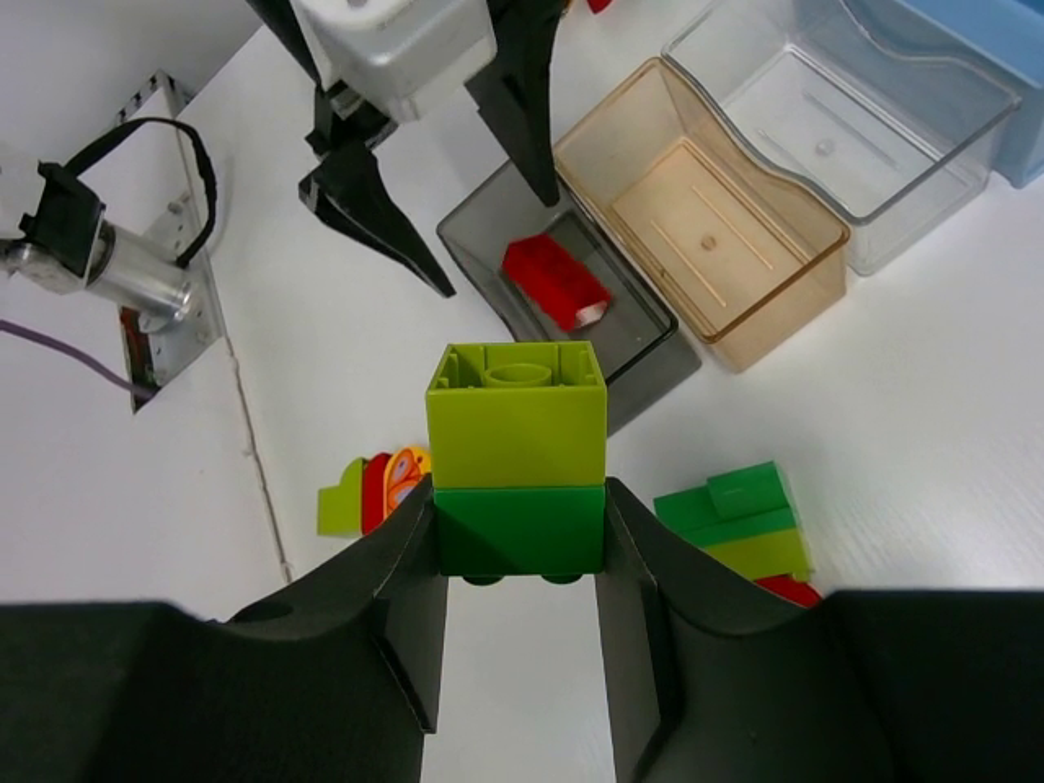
**Relative to the blue bin at x=1002, y=31, is the camera's pointing error a rightward one?**
No.

**Which half, bottom or top, does the blue bin at x=1002, y=31 occupy after the frame is given a three-quarter turn anticlockwise?**
Bottom.

